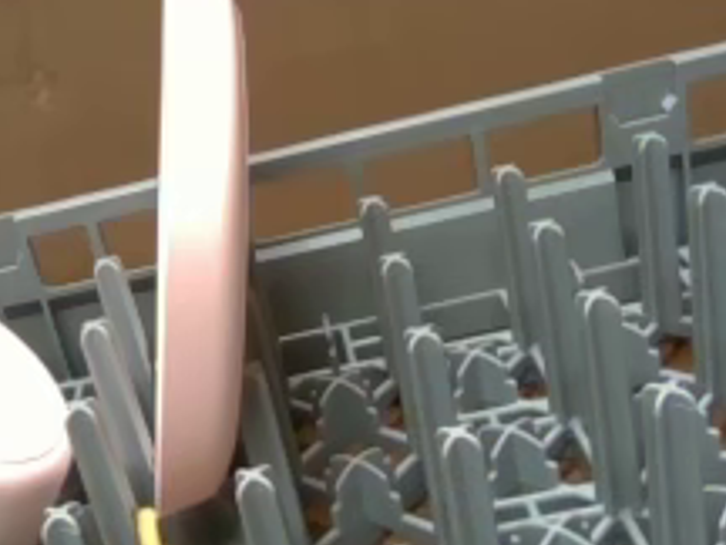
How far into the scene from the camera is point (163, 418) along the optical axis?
0.975 feet

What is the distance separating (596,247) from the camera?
0.480 m

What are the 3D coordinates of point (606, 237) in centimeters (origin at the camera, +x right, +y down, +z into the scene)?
(9.8, -1.5, 47.9)

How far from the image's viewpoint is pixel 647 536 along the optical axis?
1.129 ft

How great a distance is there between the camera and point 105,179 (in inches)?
23.76

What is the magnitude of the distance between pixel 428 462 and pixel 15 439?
141mm

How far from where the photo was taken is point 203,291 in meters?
0.294

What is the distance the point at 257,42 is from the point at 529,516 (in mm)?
312

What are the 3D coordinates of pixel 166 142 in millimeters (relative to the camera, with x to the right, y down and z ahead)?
(-56, -36, 301)

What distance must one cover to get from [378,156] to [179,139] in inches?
6.74

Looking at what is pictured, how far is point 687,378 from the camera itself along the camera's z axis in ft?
1.350

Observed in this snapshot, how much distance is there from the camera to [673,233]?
465mm

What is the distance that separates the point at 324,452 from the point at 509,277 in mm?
108

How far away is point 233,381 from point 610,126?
230mm

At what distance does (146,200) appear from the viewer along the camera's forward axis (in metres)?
0.457

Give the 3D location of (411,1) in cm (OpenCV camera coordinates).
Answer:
(2.2, -13.7, 56.9)

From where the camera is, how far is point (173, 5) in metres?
0.319
